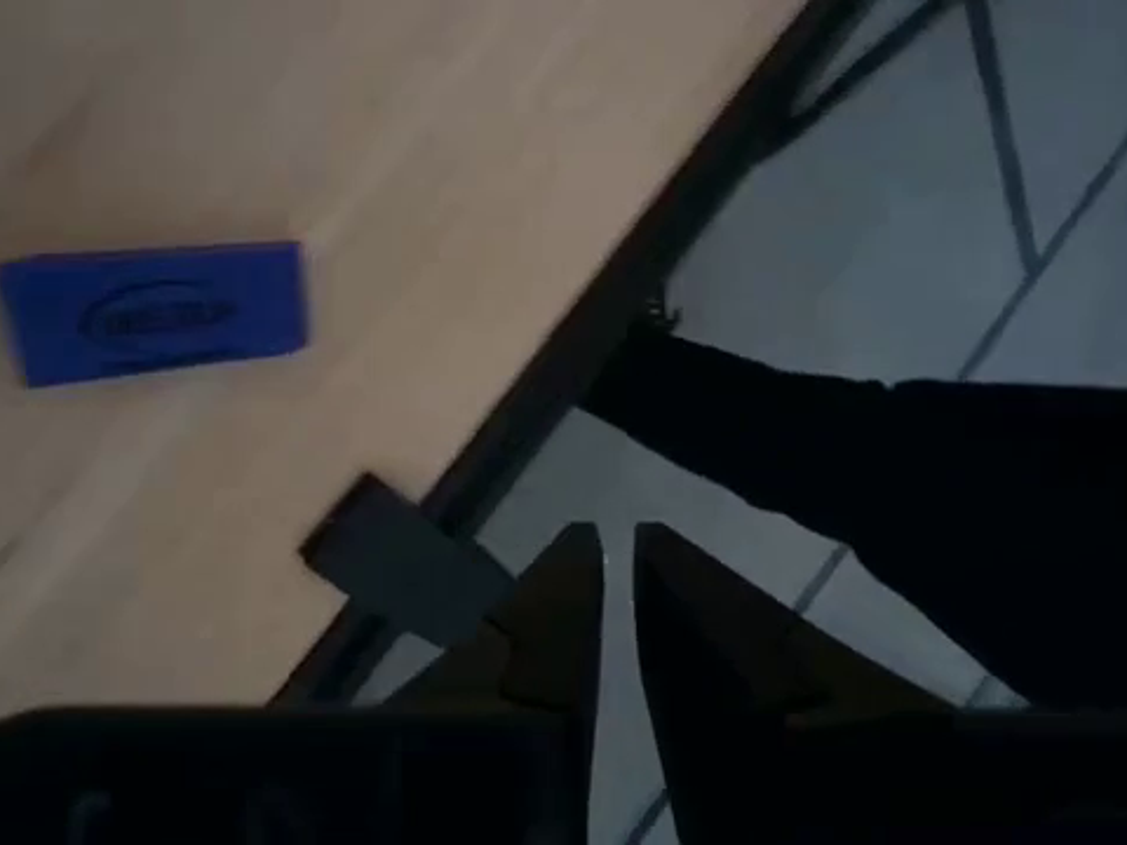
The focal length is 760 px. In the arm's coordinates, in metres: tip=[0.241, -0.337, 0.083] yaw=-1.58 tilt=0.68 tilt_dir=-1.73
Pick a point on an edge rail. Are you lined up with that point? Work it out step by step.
Edge rail: pixel (576, 386)
Spot straight below the gripper: (366, 390)
Offset right in the image ≈ 0.058 m
Offset up in the image ≈ -0.013 m
Image right, in the arm's axes = (cos(yaw), sin(yaw)) = (cos(-1.58), sin(-1.58)) = (-0.009, -1.000)
Image up, in the arm's axes = (-sin(yaw), cos(yaw)) = (1.000, -0.009)
Move = offset right × image right + offset up × image up = 0.058 × (-0.009, -1.000) + (-0.013) × (1.000, -0.009) = (-0.014, -0.058) m
New position = tip + move = (0.241, -0.337) + (-0.014, -0.058) = (0.227, -0.395) m
Distance to move = √((-0.014)² + (-0.058)²) = 0.060 m
Lined up (within 0.02 m)? 0.060 ≥ 0.02, so no
